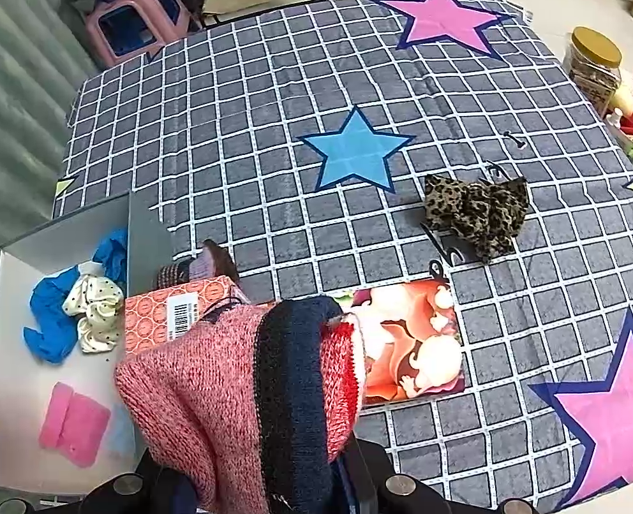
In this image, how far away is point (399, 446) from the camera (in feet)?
1.01

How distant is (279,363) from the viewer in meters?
0.08

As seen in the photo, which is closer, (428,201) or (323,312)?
(323,312)

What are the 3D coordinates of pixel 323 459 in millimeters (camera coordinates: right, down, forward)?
(3, 44, 77)

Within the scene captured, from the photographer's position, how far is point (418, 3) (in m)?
0.55

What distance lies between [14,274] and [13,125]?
84.4 cm

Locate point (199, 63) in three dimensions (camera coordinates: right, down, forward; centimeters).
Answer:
(-17.3, -31.4, 55.2)

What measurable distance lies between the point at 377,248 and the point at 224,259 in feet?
0.49

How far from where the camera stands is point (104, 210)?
359 millimetres

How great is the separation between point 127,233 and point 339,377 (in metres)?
0.33

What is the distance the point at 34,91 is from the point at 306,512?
1417 mm

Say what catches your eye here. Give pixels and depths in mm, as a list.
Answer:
- checked tablecloth (261, 127): 475 mm
- pink knit sock (242, 395): 80 mm

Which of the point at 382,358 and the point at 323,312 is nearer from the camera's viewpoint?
the point at 323,312

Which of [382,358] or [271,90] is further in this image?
[271,90]

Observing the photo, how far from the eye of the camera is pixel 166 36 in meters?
1.28

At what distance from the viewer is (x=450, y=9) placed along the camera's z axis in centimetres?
53.8

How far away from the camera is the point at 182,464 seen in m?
0.08

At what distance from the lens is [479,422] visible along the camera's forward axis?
12.13 inches
